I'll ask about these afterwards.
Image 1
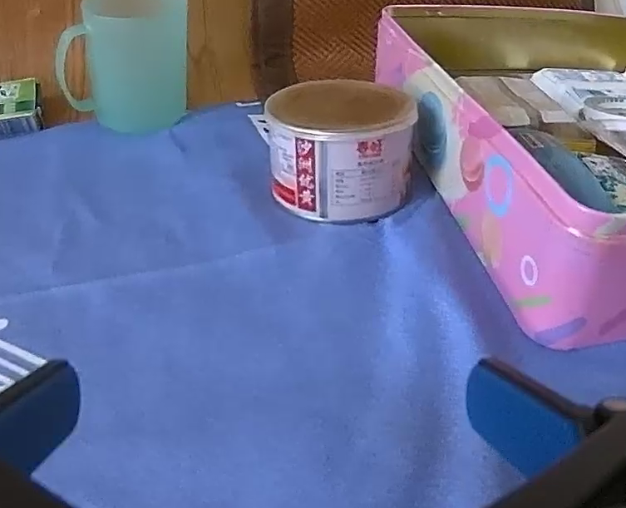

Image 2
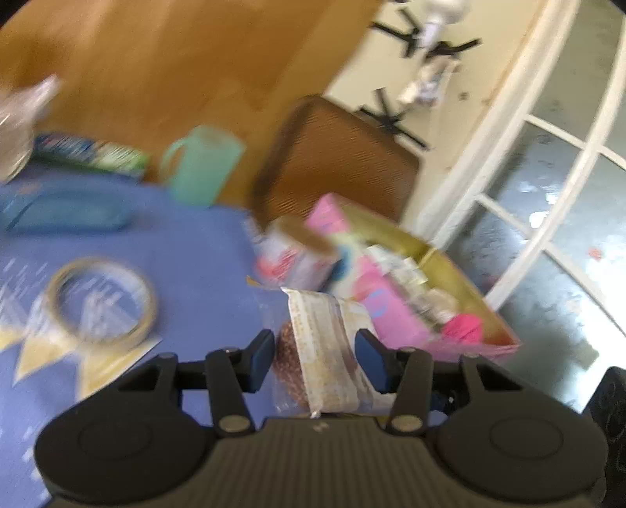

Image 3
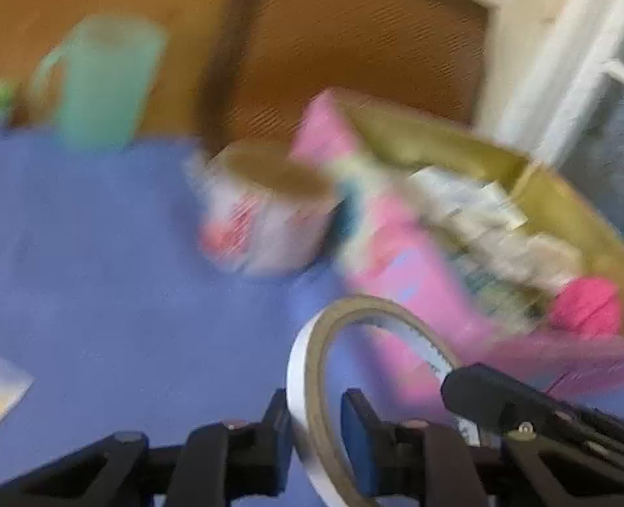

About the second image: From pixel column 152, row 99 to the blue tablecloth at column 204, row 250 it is 28.4 cm.
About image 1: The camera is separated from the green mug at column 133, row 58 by 43.2 cm.
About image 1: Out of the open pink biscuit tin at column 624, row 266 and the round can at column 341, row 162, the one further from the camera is the round can.
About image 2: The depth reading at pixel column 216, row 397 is 6.8 cm.
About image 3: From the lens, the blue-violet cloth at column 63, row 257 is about 27.6 cm away.
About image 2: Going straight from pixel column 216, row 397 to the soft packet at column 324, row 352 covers 7.9 cm.
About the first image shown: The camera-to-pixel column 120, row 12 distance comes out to 41.7 cm.
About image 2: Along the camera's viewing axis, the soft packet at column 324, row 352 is 14.1 cm out.
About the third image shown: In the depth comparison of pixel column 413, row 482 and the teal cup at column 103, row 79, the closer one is pixel column 413, row 482.
